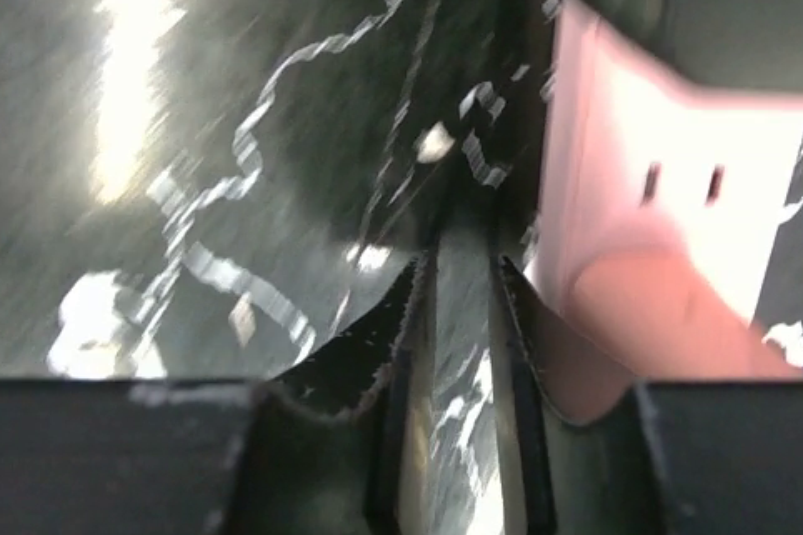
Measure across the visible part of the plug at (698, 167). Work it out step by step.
Real span: about 5.9 cm
Edges: (546, 152), (789, 177)
Apparent span = sqrt((789 - 546)^2 + (177 - 152)^2) = 244 px
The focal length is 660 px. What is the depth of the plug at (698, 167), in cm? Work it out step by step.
Distance = focal length * real span / apparent span = 660 * 5.9 / 244 = 16.0 cm
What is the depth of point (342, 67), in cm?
13.7
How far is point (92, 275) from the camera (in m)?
0.15
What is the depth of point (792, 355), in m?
0.18
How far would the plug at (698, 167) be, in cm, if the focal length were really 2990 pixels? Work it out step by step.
Distance = focal length * real span / apparent span = 2990 * 5.9 / 244 = 72.3 cm
